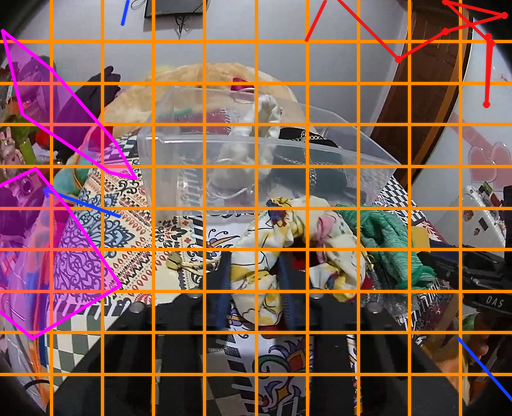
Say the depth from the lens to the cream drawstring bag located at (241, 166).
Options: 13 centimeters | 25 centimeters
13 centimeters
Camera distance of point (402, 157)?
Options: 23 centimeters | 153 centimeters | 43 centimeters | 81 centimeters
153 centimeters
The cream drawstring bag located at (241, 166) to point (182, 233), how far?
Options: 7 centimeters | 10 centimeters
7 centimeters
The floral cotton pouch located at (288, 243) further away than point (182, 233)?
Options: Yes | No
No
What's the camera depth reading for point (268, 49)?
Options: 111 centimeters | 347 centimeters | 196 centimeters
111 centimeters
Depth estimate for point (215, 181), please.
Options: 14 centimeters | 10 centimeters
14 centimeters
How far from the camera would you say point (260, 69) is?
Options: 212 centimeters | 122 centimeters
122 centimeters
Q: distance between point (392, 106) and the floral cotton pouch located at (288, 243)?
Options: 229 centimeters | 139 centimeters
229 centimeters
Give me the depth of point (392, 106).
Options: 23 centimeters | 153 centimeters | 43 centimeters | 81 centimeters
153 centimeters
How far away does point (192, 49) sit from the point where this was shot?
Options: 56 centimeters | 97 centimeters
97 centimeters
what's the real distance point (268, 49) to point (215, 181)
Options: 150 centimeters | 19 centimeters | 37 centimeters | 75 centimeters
150 centimeters
